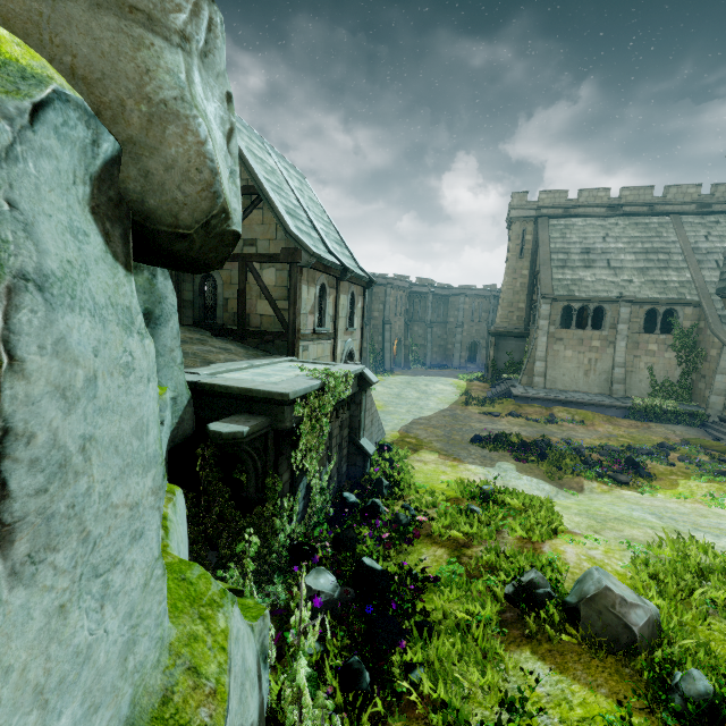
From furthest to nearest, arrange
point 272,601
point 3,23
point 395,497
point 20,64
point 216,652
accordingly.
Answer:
point 395,497, point 272,601, point 216,652, point 3,23, point 20,64

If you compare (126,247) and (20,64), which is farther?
(126,247)

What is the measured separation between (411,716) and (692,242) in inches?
1363

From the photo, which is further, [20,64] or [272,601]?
[272,601]

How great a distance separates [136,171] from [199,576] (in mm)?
3649

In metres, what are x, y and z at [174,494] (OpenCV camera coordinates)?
(-2.49, 1.73, 4.78)

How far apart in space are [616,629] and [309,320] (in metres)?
12.2

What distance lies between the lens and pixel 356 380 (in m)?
12.0

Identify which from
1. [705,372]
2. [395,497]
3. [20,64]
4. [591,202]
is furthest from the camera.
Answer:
[591,202]

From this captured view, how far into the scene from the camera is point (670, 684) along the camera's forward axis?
420 centimetres

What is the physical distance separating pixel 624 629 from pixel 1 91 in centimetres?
751

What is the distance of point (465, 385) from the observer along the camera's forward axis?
3103cm

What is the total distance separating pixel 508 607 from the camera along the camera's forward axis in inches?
232

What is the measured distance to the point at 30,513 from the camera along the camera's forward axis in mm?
1831

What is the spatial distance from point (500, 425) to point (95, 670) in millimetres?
20009

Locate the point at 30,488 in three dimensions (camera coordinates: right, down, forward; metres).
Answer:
(-1.67, 0.63, 1.82)

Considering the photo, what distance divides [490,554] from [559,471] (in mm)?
8546

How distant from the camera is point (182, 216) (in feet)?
9.84

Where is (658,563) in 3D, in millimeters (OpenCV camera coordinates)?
(5132, 3477, 6305)

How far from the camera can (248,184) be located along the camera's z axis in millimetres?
13250

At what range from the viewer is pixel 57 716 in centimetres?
193

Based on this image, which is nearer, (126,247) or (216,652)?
(126,247)

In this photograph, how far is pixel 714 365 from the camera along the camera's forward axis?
21.8 m
